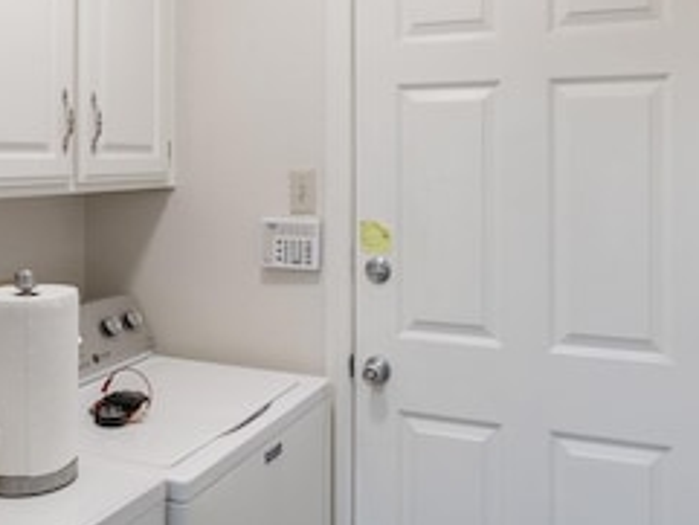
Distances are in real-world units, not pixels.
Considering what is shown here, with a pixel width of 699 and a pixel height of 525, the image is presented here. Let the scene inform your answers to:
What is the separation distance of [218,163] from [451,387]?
0.86m

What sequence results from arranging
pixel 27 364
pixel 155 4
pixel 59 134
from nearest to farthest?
pixel 27 364 → pixel 59 134 → pixel 155 4

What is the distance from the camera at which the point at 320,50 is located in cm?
206

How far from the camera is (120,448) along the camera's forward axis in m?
1.56

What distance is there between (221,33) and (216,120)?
0.80 ft

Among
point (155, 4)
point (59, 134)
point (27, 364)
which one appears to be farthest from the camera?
point (155, 4)

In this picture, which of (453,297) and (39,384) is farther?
(453,297)

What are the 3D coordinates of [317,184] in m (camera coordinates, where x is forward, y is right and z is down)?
(2.11, -0.10, -0.21)

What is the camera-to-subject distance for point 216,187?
221cm

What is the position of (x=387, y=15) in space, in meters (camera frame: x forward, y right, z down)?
(2.00, 0.09, -0.64)

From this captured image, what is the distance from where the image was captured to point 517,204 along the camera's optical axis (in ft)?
6.38

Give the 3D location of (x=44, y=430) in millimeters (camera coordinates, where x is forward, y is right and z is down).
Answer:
(1287, -506, 273)

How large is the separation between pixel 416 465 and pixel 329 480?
0.75 feet

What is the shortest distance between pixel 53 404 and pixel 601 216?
1.27 m

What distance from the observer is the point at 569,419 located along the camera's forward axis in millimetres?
1965

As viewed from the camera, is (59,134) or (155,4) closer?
(59,134)

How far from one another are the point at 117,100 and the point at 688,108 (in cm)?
135

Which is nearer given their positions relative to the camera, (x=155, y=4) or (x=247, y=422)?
(x=247, y=422)

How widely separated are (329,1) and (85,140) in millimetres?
728

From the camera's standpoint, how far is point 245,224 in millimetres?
2185

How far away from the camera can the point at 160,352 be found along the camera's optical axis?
2308 mm

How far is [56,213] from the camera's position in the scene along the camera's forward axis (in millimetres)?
2268

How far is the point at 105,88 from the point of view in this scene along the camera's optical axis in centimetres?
191
